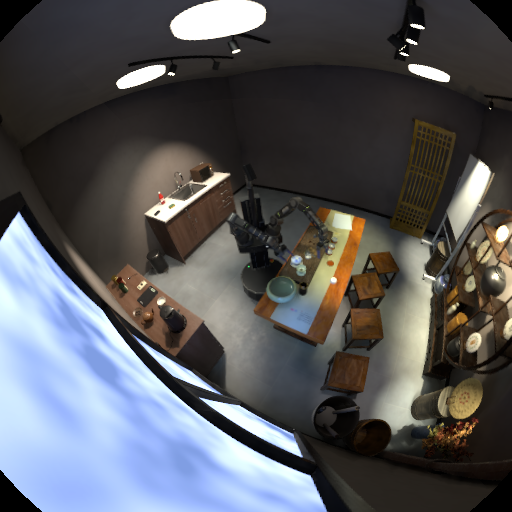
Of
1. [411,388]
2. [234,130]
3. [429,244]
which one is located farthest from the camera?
[234,130]

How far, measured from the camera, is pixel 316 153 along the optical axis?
11.079 ft

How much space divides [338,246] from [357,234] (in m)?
0.35

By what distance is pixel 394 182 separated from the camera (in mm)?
2854

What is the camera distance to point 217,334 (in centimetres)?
227.3

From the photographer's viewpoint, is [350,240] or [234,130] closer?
[350,240]

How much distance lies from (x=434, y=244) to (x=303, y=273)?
277.9 centimetres

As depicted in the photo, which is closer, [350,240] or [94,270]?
[350,240]

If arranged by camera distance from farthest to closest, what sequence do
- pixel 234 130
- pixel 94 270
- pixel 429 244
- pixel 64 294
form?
pixel 234 130 → pixel 429 244 → pixel 94 270 → pixel 64 294

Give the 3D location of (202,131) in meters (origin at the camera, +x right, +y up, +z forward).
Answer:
(-0.987, 2.297, 3.128)

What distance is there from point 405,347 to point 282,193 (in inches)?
150.56

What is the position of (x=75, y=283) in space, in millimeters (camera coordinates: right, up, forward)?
(-684, -104, 540)

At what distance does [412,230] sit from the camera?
290.8 cm

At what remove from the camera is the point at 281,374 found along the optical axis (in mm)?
1855

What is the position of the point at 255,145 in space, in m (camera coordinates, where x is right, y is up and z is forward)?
(-0.011, 2.416, 3.941)

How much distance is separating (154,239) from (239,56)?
117.72 inches

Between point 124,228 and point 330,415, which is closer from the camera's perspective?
point 330,415

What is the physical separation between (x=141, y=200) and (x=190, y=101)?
1.91 m

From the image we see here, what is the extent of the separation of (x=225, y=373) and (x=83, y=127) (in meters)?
3.41

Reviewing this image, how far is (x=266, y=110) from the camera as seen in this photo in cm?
321.6

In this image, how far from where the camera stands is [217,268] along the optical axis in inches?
119.26

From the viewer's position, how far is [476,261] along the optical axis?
124.1 centimetres

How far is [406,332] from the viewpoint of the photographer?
1.87m
